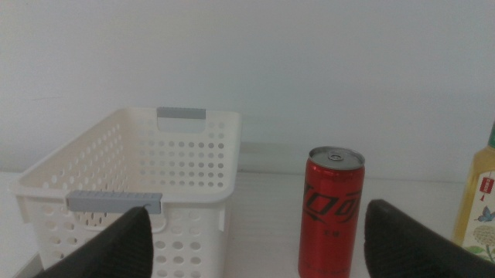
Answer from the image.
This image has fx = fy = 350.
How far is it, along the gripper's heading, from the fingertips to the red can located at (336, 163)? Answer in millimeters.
It's 185mm.

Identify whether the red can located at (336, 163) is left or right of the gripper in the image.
Right, that's it.

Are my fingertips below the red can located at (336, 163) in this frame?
Yes.

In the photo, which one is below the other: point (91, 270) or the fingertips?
Point (91, 270) appears below the fingertips in the photo.

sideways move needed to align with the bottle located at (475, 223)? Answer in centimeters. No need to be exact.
Just about 25cm to the right.

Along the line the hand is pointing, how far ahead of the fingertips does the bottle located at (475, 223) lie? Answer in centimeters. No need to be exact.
Something like 22cm.

